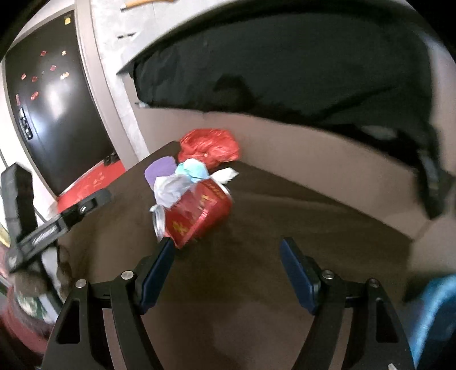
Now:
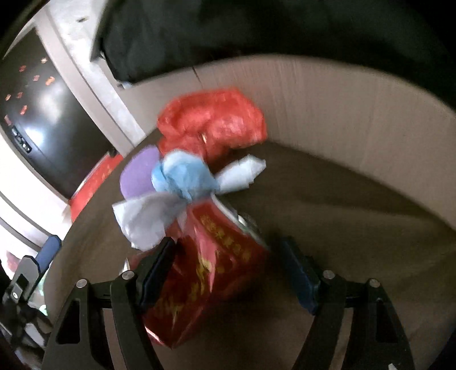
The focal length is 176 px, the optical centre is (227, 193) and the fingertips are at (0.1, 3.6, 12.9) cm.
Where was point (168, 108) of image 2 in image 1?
[187, 134]
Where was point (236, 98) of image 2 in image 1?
[226, 135]
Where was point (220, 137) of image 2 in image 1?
[214, 155]
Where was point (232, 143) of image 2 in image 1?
[220, 159]
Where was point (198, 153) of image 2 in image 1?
[202, 162]
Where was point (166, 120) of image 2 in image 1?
[185, 141]
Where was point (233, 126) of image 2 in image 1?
[222, 150]
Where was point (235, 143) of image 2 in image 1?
[221, 159]
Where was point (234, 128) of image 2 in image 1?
[223, 151]
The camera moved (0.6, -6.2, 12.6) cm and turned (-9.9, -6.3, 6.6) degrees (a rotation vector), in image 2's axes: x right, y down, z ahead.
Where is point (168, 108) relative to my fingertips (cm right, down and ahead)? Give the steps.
Match in image 1: (187, 134)
Lens distortion: too large to triangulate
Depth by eye ≈ 15.7 cm
Right of the camera ≈ -5.9 cm
Down from the camera ≈ -8.7 cm
Offset = (right, down, depth) - fingertips = (-5.9, -8.7, 15.7) - (0.1, 3.6, 12.9) = (-6.0, -12.3, 2.8) cm
Between the fingers? no
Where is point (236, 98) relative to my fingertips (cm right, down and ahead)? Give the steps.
Match in image 1: (226, 135)
Lens distortion: too large to triangulate
Depth by eye ≈ 15.2 cm
Right of the camera ≈ 0.9 cm
Down from the camera ≈ -9.1 cm
Offset = (right, down, depth) - fingertips = (0.9, -9.1, 15.2) - (0.1, 3.6, 12.9) = (0.8, -12.7, 2.3) cm
Between the fingers? no
